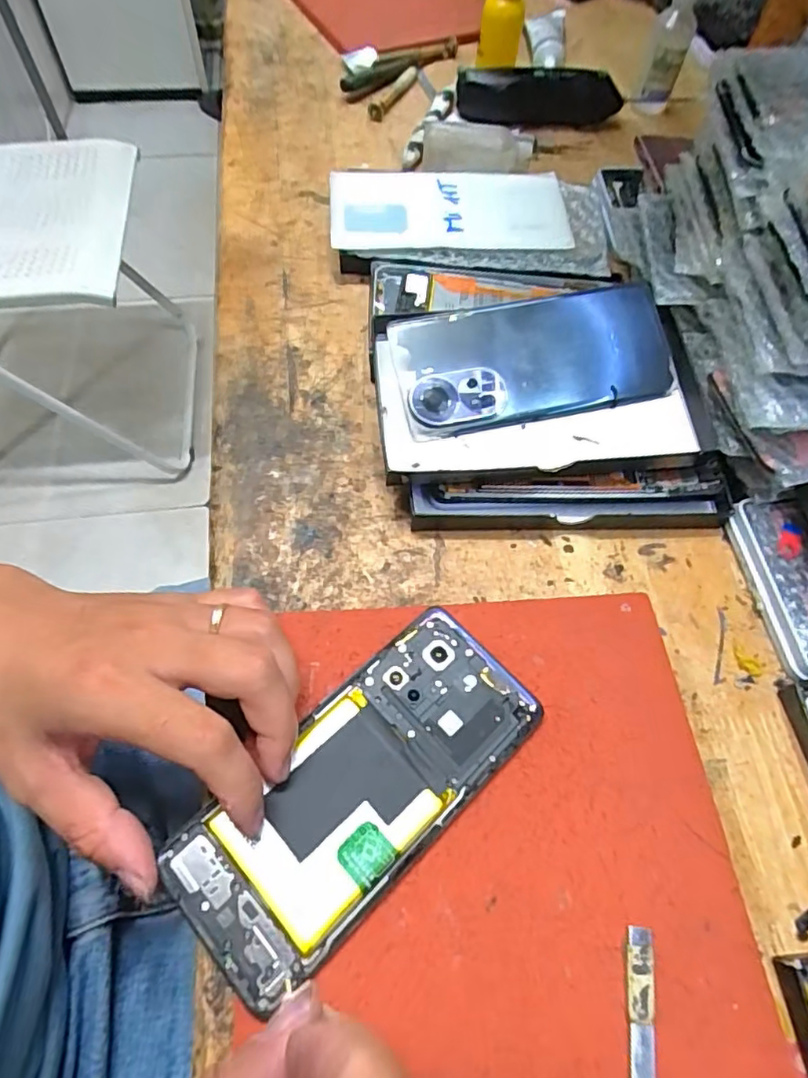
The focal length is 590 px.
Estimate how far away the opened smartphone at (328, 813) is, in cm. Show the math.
Edge pixels: (206, 951), (497, 660)
True size across the view ~ 17.4 cm
Size in pixels = sqrt((497 - 206)**2 + (951 - 660)**2) = 412 px
Depth = focal length * true size / size in pixels = 590 * 17.4 / 412 = 24.9 cm
